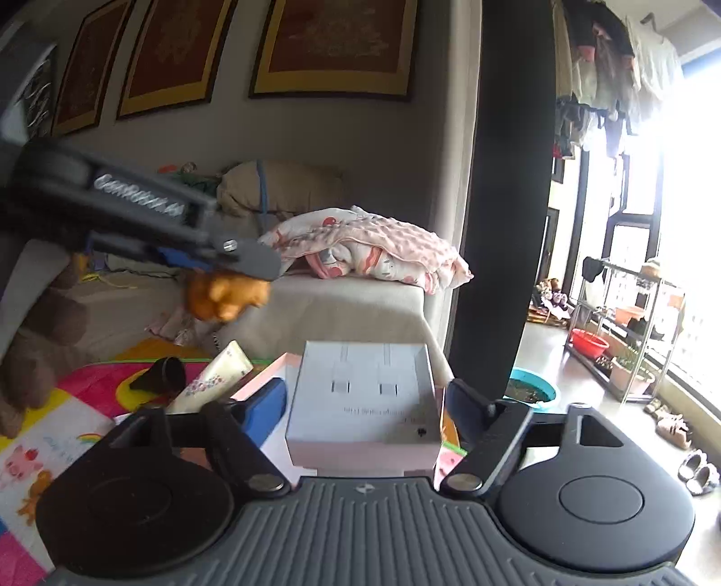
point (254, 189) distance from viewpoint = 41.5 inches.
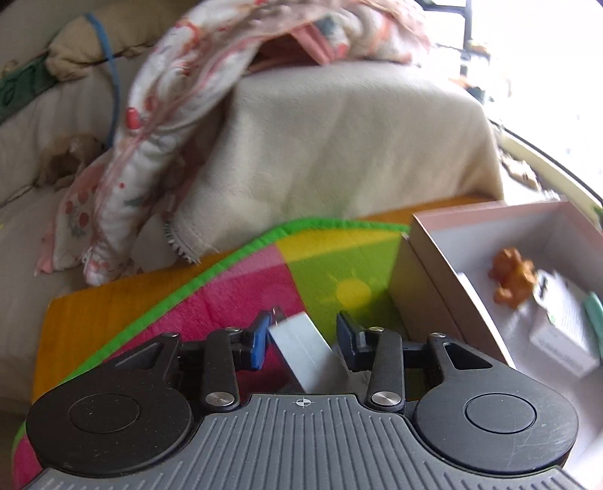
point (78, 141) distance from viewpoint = 17.7 inches.
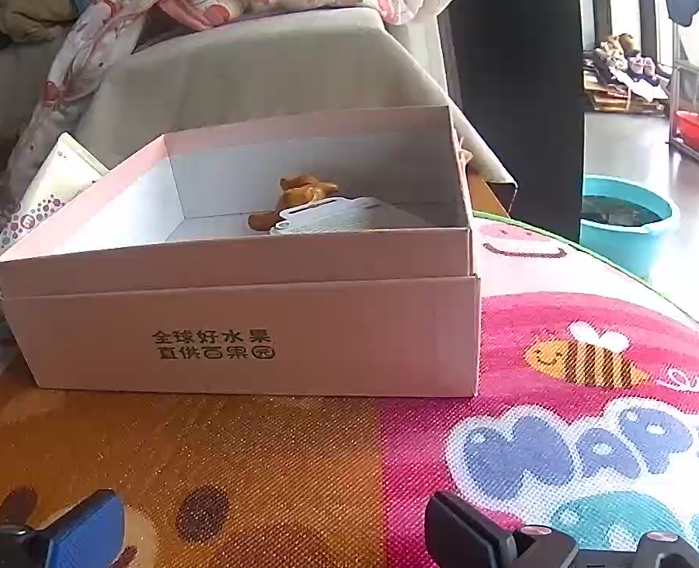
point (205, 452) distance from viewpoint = 7.8 inches.
